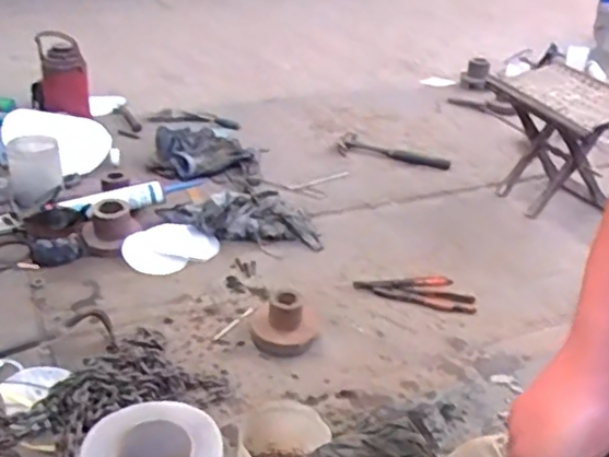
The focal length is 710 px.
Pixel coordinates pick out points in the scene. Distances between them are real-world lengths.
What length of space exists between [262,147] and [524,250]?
88.4 cm

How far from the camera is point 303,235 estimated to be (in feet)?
5.295

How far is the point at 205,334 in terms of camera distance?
131.0cm

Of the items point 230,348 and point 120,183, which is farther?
point 120,183

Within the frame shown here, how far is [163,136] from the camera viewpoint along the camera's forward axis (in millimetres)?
2076

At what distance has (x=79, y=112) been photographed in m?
2.318

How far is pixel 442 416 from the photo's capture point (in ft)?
3.693

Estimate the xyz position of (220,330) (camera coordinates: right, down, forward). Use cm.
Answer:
(-15.7, 19.0, 131.7)

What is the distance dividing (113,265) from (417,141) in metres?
1.182

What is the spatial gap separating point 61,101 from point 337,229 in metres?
1.104

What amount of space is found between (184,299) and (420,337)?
1.534ft

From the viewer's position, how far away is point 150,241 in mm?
1565

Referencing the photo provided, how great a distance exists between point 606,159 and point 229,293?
4.253 ft

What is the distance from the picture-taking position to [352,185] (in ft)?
6.329

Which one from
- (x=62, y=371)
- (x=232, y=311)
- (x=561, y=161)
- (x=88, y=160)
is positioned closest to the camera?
(x=62, y=371)

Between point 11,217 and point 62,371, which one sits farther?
point 11,217

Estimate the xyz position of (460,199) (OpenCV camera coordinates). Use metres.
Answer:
(0.420, -0.078, 1.895)

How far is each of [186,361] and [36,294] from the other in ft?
1.235

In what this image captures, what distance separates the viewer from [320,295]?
4.603 feet

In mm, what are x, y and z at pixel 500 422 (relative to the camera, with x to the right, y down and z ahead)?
(301, 299, 1095)

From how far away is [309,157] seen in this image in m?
2.120

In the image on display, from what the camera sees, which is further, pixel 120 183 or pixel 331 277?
pixel 120 183

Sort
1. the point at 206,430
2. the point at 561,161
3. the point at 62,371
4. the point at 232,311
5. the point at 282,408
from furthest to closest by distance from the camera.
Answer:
the point at 561,161, the point at 232,311, the point at 62,371, the point at 282,408, the point at 206,430
